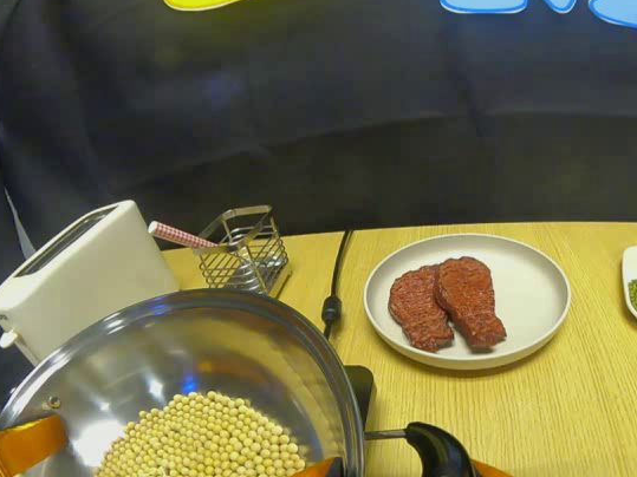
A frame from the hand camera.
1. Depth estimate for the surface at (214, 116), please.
The depth is 55.1 cm.
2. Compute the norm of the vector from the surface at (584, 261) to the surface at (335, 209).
It's about 36.8 cm.
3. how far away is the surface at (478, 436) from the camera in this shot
I'd say 22.5 cm.
